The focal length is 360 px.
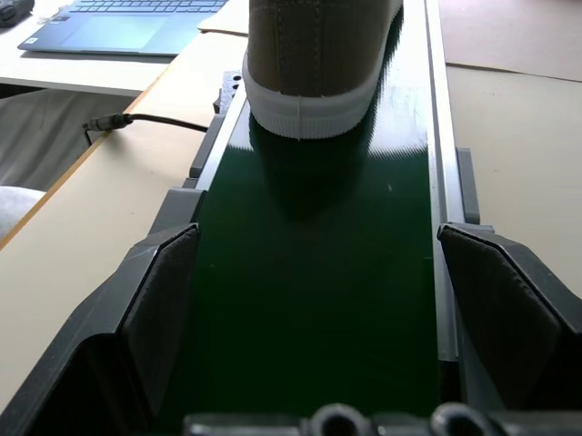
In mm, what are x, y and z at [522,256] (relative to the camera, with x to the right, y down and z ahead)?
(48, 8, 73)

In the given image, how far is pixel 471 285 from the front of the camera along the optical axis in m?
0.085

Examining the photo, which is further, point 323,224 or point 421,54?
point 421,54

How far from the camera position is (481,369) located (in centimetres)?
8.3

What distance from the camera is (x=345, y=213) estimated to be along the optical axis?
0.125 metres

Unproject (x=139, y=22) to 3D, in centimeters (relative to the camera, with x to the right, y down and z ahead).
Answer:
(-21.3, -27.9, 49.9)

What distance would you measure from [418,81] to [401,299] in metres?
0.108

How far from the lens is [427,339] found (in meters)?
0.096

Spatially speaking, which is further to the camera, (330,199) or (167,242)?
(330,199)

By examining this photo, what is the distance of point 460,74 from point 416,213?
8.14 inches

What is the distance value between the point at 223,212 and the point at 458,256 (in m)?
0.078

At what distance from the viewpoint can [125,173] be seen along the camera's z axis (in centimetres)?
23.5

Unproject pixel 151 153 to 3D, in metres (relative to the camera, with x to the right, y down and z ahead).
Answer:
(-0.095, -0.045, 0.244)

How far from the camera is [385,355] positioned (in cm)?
9.6

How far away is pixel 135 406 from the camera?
0.209ft

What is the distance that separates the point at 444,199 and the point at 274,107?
0.074 m

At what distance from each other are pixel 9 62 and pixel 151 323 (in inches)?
23.12

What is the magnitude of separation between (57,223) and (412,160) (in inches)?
8.02

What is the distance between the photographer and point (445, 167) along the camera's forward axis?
13.2cm

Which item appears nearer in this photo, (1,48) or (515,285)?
(515,285)

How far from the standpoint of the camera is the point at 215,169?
143 mm

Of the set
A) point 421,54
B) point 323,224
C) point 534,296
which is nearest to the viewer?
point 534,296

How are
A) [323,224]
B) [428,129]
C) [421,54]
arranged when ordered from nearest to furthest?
[323,224]
[428,129]
[421,54]
